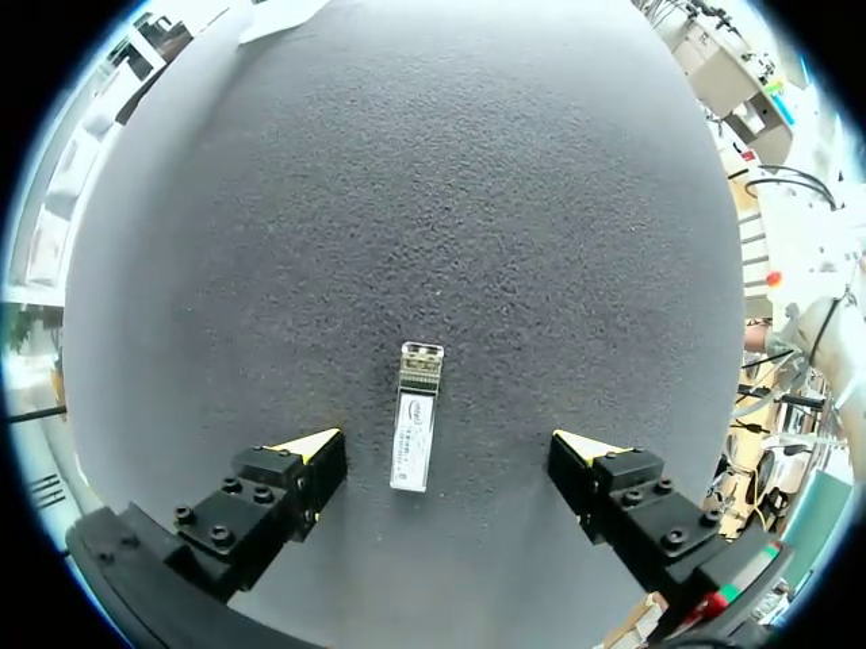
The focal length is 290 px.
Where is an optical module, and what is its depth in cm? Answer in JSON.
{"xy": [417, 436], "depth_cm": 9.4}
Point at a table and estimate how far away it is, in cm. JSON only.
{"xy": [407, 162], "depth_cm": 10.4}
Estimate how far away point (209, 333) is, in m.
0.096
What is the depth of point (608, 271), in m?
0.107
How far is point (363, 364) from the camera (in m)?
0.101
